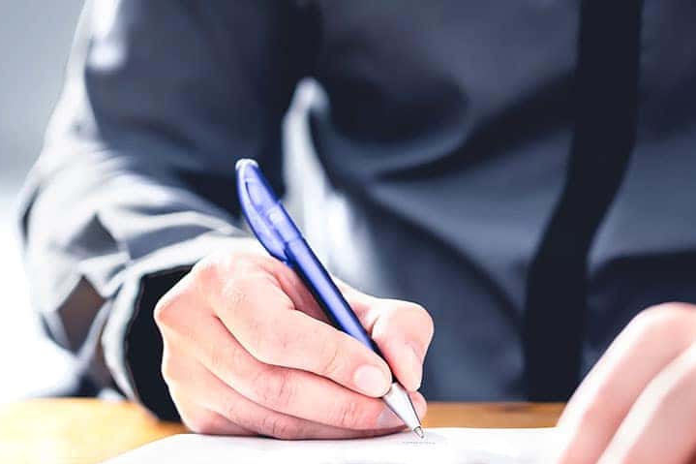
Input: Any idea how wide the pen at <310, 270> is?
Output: 1.2cm
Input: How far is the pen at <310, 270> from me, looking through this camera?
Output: 80.9cm
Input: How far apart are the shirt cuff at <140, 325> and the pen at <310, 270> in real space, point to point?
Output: 12.8cm
